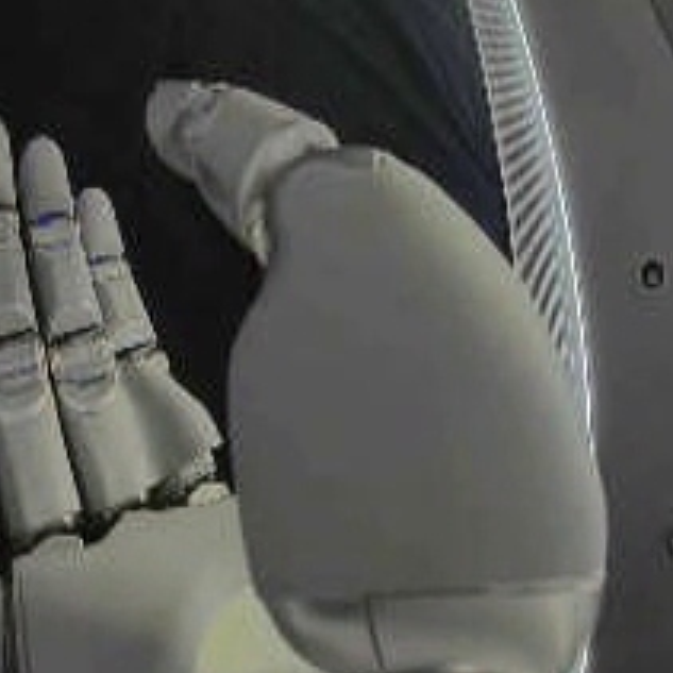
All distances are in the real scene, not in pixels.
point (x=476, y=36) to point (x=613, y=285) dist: 1.21m
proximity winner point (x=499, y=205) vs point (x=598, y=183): point (x=598, y=183)
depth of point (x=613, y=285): 1.53m
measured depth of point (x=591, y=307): 1.59m
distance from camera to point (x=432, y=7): 1.65m
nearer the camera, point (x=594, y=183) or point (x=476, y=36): point (x=594, y=183)
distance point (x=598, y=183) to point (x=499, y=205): 0.45m
